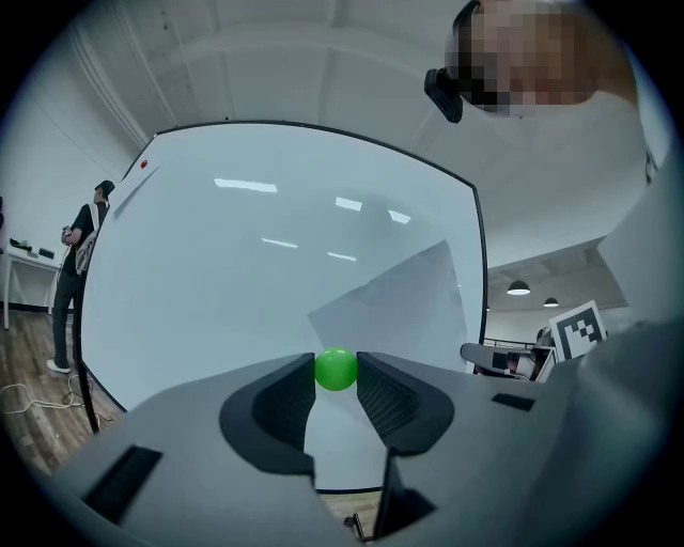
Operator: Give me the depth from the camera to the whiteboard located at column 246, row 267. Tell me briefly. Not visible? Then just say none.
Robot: Roughly 258 millimetres from the viewpoint.
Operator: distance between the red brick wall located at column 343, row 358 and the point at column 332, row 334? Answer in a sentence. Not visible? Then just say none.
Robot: none
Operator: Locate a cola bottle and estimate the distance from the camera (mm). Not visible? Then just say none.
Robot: none
